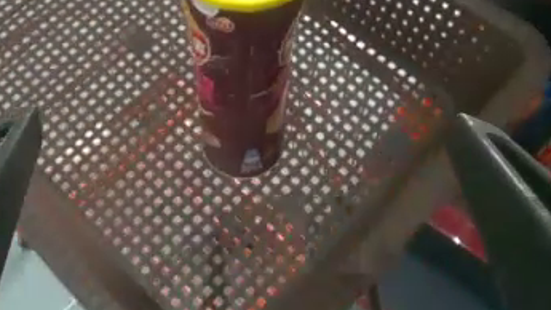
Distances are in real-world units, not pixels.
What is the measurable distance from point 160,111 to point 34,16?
0.154 m

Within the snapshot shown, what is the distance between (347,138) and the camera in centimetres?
43.1

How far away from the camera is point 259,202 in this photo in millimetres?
411

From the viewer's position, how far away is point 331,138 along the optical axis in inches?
16.96

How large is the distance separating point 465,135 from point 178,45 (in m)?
0.358

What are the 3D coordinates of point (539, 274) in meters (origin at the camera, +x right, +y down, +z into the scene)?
(0.046, 0.021, 0.099)

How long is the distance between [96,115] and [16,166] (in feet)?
1.092

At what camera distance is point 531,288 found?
0.331 ft

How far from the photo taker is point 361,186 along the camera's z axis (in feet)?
1.370

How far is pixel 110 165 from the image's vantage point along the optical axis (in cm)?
41.3

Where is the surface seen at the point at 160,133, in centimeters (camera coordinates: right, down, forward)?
(-9.5, -1.8, 42.4)

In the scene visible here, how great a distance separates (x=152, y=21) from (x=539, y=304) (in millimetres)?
415

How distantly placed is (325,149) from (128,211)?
163 mm

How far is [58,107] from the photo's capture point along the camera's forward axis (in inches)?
16.77

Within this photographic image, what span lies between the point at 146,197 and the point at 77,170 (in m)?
0.062

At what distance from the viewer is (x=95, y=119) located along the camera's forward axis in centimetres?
42.4

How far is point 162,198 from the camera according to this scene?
0.406m

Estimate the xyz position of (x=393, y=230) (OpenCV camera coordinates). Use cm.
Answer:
(7.3, 4.8, 34.3)
